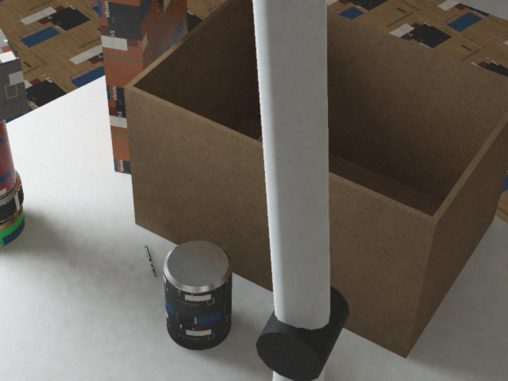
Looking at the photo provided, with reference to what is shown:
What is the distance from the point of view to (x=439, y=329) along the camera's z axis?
3.709 ft

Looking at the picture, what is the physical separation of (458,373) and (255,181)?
0.312 metres

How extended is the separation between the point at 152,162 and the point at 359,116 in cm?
29.5

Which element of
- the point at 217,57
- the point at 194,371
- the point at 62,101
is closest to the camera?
the point at 194,371

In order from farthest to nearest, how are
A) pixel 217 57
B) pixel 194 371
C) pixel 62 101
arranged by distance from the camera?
pixel 62 101
pixel 217 57
pixel 194 371

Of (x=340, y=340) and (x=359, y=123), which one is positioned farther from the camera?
(x=359, y=123)

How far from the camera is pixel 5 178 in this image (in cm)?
114.9

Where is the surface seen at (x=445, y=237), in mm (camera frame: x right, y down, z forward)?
(200, 49, 1017)

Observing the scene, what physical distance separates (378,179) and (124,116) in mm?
347

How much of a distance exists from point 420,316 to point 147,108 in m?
0.379

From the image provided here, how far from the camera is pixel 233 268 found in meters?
1.178

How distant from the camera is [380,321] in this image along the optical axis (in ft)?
3.553

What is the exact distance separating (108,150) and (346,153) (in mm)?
325

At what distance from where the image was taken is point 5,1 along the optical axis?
2.958 metres

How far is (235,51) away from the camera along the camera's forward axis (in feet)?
4.181

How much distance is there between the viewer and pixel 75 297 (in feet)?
3.773

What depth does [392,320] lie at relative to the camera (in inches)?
42.15

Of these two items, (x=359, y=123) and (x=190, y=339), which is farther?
(x=359, y=123)

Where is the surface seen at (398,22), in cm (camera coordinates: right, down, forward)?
(43.6, -50.5, 293.2)

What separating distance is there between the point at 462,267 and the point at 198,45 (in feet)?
1.375

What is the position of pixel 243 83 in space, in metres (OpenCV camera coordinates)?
(-0.015, -0.146, 1.334)

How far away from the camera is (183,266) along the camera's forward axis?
1.043m
